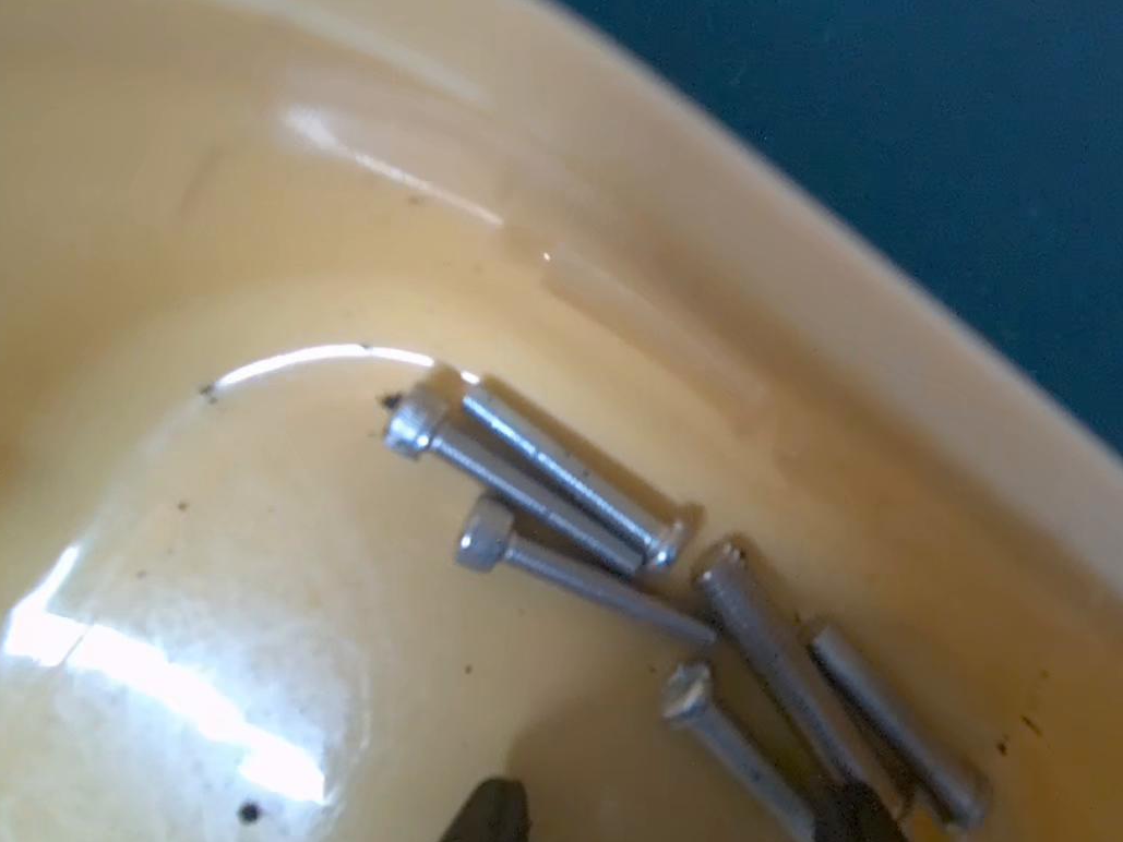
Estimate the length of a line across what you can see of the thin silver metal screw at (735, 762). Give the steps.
True span ≈ 2.8 cm
Edge pixels: (672, 672), (789, 837)
Apparent span = √((789 − 672)² + (837 − 672)²) = 202 px
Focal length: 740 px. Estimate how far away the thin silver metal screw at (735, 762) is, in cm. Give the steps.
Depth = focal length × true span / apparent span = 740 × 2.8 / 202 = 10.3 cm
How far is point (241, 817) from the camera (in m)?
0.094
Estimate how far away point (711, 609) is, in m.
0.103
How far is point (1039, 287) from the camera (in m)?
0.117
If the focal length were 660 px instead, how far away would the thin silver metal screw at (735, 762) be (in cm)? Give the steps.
Depth = focal length × true span / apparent span = 660 × 2.8 / 202 = 9.1 cm
